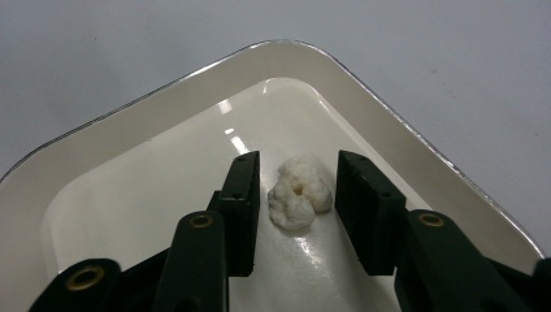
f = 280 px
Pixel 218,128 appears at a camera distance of 132 mm.
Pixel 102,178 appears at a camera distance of 122 mm.
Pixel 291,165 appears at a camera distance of 108 mm.
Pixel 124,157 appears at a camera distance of 126 mm.
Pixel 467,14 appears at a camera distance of 167 mm.
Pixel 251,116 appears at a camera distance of 134 mm.
